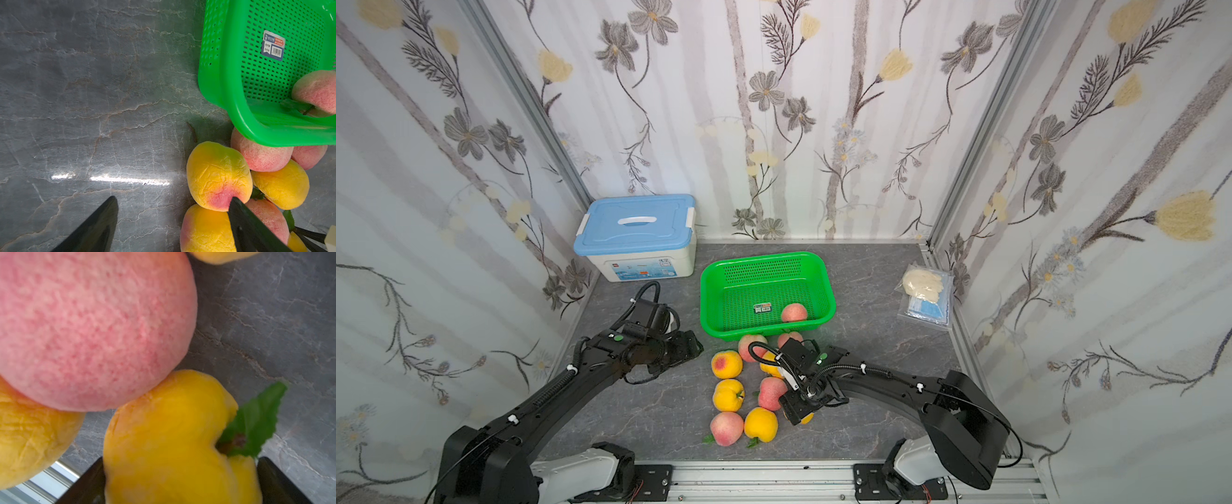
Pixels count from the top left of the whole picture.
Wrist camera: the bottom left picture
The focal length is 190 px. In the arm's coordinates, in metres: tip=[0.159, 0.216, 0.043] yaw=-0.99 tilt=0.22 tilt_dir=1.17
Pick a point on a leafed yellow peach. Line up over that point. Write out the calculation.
Leafed yellow peach: pixel (164, 430)
Going straight down, the gripper lands at: (181, 469)
Error right in the image ~ -0.006 m
Error up in the image ~ 0.029 m
Image right, in the arm's axes = (cos(yaw), sin(yaw)) = (cos(-0.99), sin(-0.99)) = (0.549, -0.836)
Image up, in the arm's axes = (-sin(yaw), cos(yaw)) = (0.836, 0.549)
Move = error right * image right + error up * image up = -0.006 * (0.549, -0.836) + 0.029 * (0.836, 0.549) = (0.021, 0.021) m
Goal = tip + move = (0.159, 0.216) + (0.021, 0.021) = (0.180, 0.237) m
Distance to move = sqrt(0.021**2 + 0.021**2) = 0.030 m
Lined up before the move (within 0.02 m)? 0.030 >= 0.02, so no
